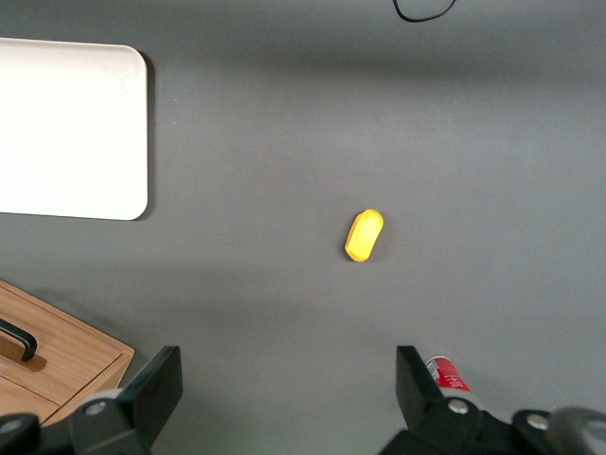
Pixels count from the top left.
Q1. Pixel <157, 361> or pixel <358, 65>, farther from camera?
A1. Pixel <358, 65>.

Q2. Need depth of pixel <129, 19> from the camera.
A2. 54.8 cm.

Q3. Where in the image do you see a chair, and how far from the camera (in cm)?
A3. I don't see any chair in this image.

